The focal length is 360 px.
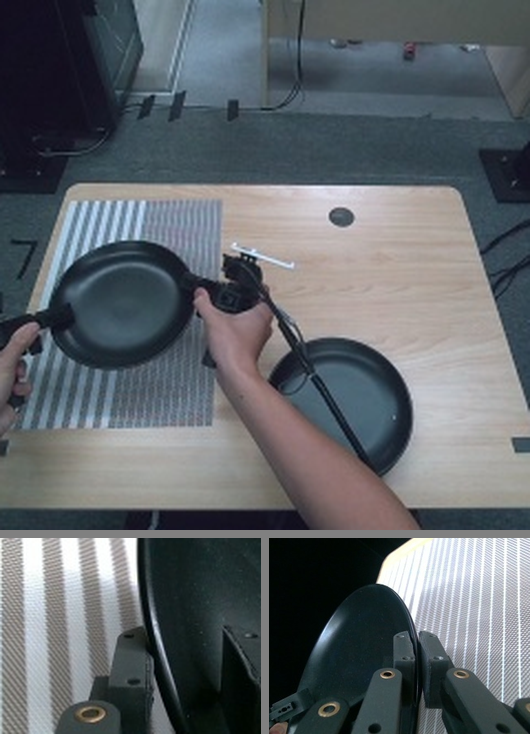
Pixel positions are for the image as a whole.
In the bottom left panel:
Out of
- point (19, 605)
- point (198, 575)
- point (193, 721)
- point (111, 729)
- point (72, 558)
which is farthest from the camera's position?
point (72, 558)

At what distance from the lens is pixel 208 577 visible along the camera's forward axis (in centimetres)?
14.3

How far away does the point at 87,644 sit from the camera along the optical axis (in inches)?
7.96

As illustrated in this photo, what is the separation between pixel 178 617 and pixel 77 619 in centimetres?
10.7

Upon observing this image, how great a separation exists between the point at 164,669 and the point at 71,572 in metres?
0.14

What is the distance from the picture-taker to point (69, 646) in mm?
197

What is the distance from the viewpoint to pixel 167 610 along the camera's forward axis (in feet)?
0.33

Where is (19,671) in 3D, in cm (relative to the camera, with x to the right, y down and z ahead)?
(-5.3, 1.7, 17.8)

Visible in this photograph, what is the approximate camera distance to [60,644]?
7.65 inches

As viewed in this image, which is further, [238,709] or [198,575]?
[198,575]

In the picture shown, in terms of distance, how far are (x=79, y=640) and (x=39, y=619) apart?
24mm

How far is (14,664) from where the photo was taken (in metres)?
0.18

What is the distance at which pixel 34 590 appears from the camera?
0.20 metres

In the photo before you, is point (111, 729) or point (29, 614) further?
point (29, 614)

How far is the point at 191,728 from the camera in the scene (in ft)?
0.28

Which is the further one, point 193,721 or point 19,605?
point 19,605

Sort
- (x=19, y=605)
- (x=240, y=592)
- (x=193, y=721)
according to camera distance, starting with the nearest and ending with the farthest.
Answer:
(x=193, y=721) → (x=240, y=592) → (x=19, y=605)

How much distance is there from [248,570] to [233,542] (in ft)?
0.05

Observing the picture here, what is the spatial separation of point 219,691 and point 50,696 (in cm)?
10.1

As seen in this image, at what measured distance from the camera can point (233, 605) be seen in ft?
0.49

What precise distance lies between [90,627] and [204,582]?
0.285ft

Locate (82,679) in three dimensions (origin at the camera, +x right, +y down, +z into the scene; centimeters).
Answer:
(-2.4, 2.3, 19.2)

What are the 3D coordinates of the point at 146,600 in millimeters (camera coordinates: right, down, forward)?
(4, -9, 93)
